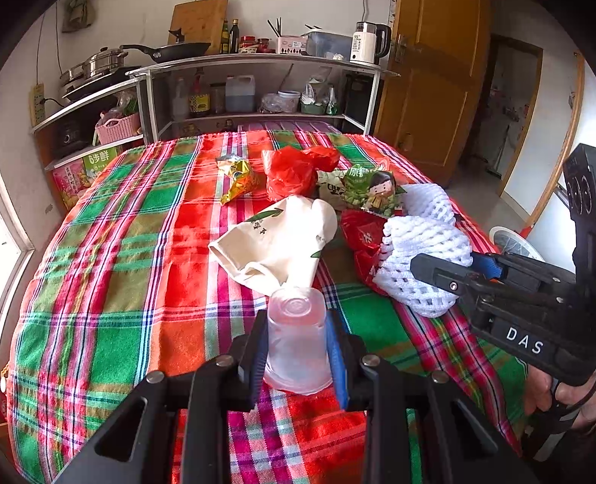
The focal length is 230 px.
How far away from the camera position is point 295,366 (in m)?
0.105

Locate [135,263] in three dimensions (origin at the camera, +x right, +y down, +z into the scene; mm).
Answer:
(-141, 17, 167)

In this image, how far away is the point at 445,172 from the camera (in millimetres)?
1425

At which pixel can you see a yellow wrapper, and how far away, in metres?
(239,178), 0.230 metres

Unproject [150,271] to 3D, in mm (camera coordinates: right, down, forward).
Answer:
(-122, 22, 164)

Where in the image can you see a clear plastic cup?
(296,336)

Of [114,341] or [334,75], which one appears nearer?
[114,341]

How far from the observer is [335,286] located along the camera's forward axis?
171mm

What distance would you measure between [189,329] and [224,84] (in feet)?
4.217

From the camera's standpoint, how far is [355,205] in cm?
19.9

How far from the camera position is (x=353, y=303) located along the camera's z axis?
0.163 m

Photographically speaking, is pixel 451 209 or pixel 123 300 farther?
pixel 451 209

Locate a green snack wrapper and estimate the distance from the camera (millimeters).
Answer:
(370, 188), 208 millimeters

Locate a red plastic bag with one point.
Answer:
[292,173]

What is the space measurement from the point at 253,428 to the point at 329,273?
0.124m

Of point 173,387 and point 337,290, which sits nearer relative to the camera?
point 173,387

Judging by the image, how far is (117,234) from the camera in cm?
19.0

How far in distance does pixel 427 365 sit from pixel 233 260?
0.522 ft

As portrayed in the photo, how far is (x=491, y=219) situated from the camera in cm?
139.6

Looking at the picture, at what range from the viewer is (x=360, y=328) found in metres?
0.148

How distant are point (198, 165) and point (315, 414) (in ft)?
1.070

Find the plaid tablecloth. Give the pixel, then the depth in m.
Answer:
(110, 279), 0.151 m

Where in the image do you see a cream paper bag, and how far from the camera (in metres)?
[281,237], 0.177 metres
